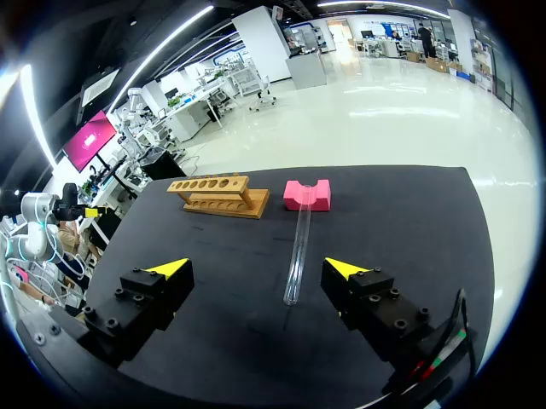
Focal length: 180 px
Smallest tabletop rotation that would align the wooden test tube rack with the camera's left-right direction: 16 deg
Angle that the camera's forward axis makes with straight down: 44 deg
